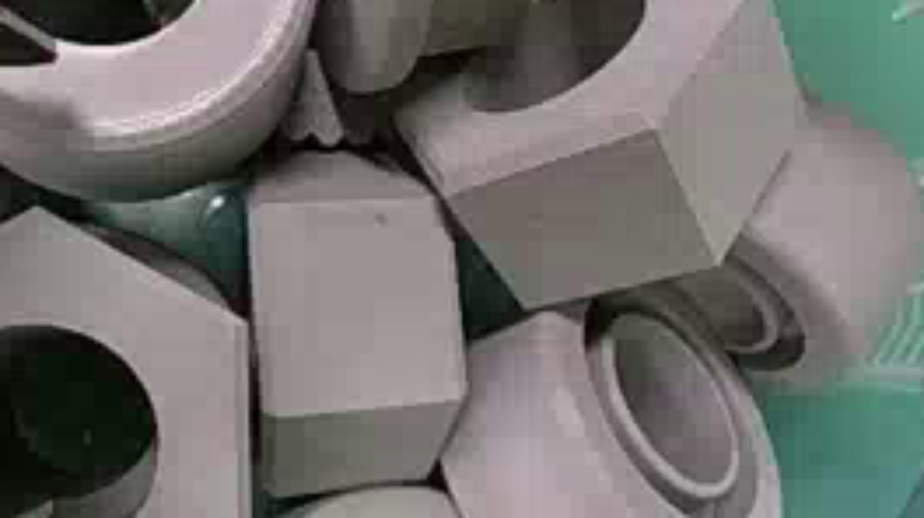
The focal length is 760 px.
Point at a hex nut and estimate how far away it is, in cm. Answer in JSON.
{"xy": [603, 138], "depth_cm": 15.8}
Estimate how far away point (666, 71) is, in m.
0.159
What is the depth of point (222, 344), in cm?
16.9
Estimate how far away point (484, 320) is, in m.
0.260
